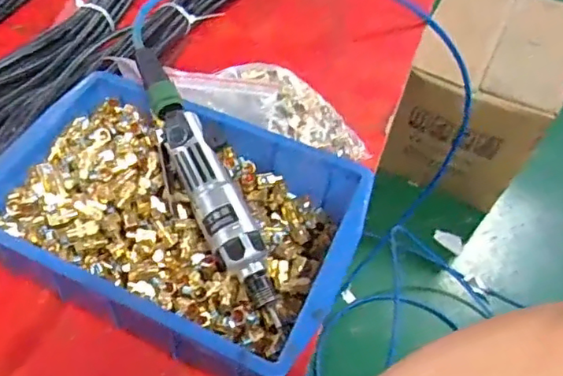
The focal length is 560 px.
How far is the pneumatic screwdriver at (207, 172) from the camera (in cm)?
47.4
